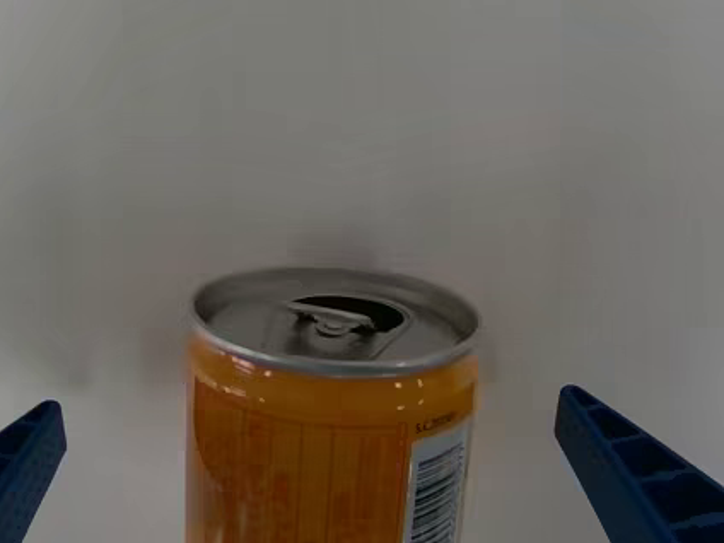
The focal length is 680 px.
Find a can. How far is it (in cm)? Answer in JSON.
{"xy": [332, 507], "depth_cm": 10.1}
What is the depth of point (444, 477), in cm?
10.6
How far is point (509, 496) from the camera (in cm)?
15.6
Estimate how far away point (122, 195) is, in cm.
14.4
